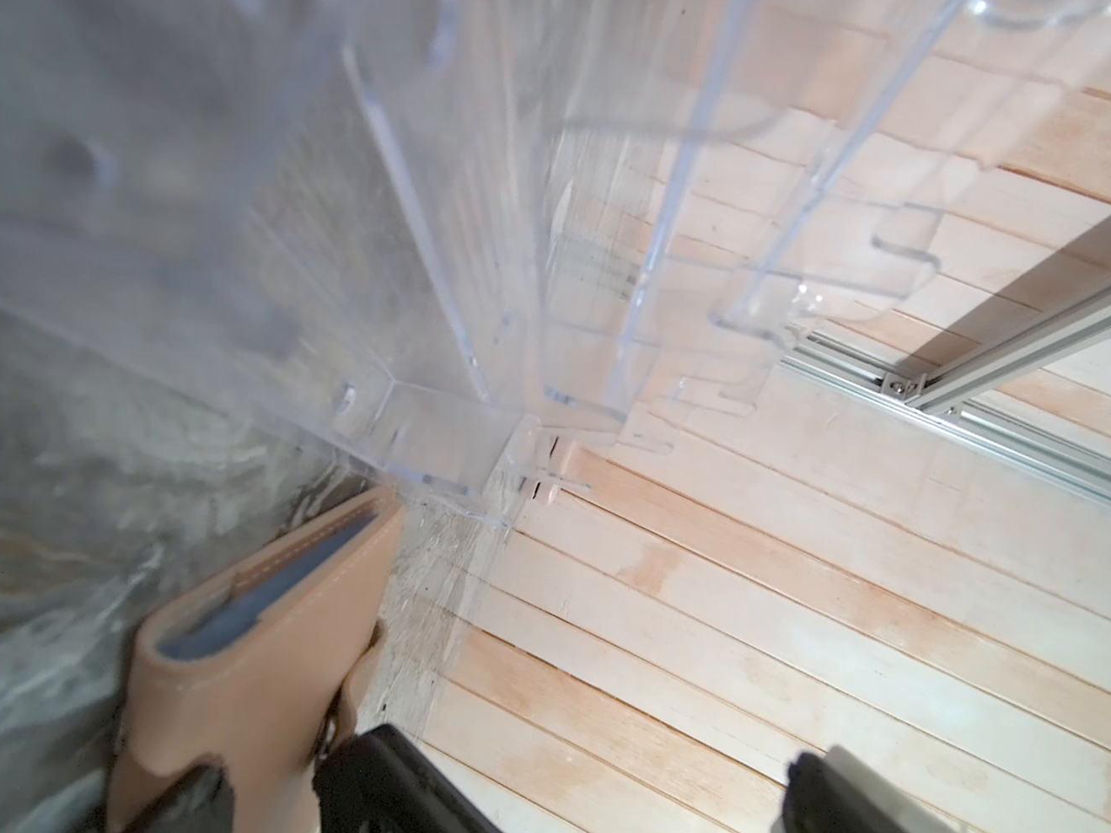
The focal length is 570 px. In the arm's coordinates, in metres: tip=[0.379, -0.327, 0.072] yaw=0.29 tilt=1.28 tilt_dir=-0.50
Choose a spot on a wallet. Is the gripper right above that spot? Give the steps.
Wallet: at (256, 654)
Where the gripper would land: (264, 659)
Gap right in the image ≈ 0.001 m
Gap up in the image ≈ 0.004 m
Image right, in the arm's axes = (cos(yaw), sin(yaw)) = (cos(0.29), sin(0.29)) = (0.958, 0.286)
Image up, in the arm's axes = (-sin(yaw), cos(yaw)) = (-0.286, 0.958)
Move = gap right × image right + gap up × image up = 0.001 × (0.958, 0.286) + 0.004 × (-0.286, 0.958) = (0.000, 0.004) m
Target = tip + move = (0.379, -0.327) + (0.000, 0.004) = (0.379, -0.323) m
Length of the move = √(0.000² + 0.004²) = 0.004 m
Lined up (within 0.02 m)? 0.004 < 0.02, so yes
